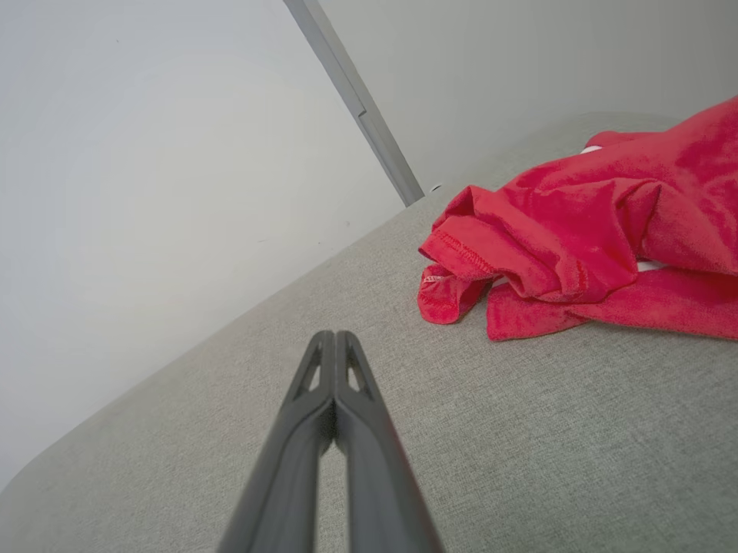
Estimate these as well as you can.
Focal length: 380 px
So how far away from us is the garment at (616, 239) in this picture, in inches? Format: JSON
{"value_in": 8.3}

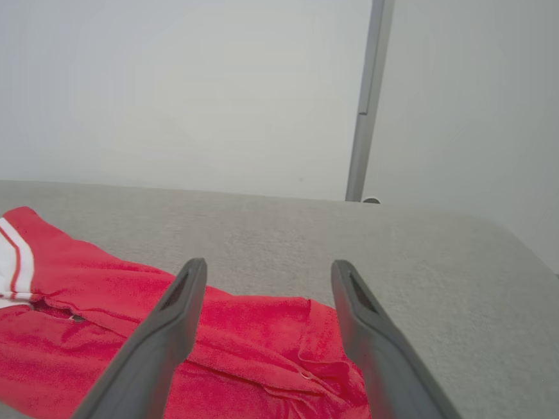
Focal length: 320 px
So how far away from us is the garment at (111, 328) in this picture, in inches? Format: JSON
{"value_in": 8.6}

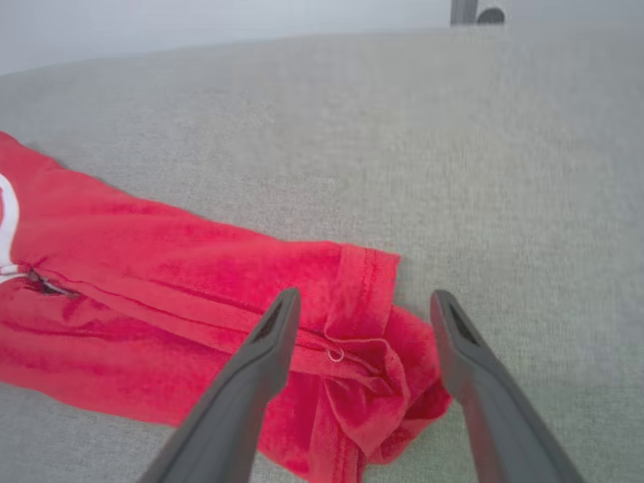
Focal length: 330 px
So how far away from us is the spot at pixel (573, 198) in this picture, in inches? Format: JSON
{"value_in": 7.5}

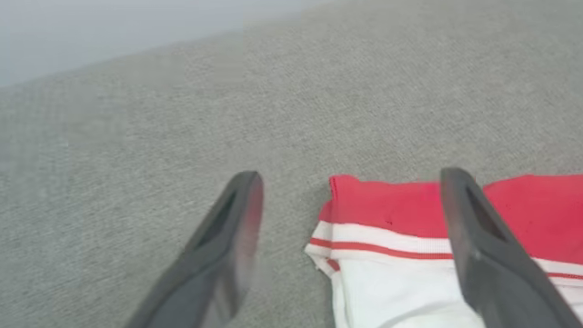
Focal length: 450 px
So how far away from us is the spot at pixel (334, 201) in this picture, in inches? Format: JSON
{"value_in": 9.5}

